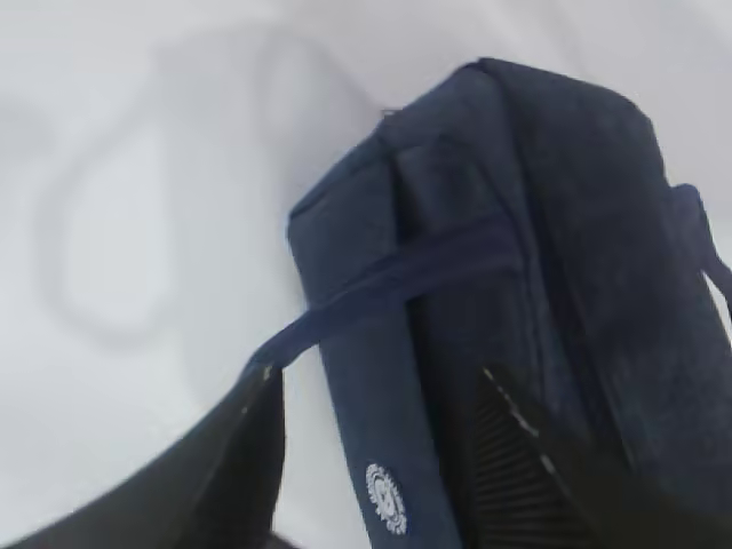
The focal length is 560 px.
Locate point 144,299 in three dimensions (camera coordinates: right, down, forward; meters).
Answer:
(-0.140, 0.027, 0.357)

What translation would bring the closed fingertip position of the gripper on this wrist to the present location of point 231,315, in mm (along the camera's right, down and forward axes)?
(-89, 6, 240)

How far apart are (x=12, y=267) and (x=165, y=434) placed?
139 millimetres

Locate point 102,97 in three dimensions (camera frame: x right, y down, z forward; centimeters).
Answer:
(-16.9, -10.1, 36.2)

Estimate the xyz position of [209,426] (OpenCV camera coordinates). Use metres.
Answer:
(-0.025, 0.027, 0.091)

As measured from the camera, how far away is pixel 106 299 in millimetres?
354

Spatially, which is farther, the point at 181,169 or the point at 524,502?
the point at 181,169

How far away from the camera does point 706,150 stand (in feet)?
1.364

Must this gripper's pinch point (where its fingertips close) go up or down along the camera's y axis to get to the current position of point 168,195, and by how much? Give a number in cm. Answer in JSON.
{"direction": "up", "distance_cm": 7.1}

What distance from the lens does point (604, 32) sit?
0.414 m

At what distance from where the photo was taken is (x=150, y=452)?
0.349 metres

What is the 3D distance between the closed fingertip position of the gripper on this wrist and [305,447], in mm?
255

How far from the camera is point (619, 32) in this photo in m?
0.416

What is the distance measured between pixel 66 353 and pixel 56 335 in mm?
13

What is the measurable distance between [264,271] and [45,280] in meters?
0.133

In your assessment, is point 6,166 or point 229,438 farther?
point 6,166

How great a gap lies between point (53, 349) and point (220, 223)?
0.414 ft

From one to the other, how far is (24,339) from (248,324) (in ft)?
0.441

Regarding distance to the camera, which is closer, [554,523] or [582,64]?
[554,523]

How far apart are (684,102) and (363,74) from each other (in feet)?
0.782

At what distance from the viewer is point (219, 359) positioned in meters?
0.358

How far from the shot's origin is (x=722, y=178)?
41.5cm

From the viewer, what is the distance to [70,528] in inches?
2.52

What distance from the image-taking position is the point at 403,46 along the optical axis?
0.391m

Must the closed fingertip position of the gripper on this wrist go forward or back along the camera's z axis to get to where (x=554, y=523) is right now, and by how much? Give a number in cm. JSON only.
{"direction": "back", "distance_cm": 4.8}
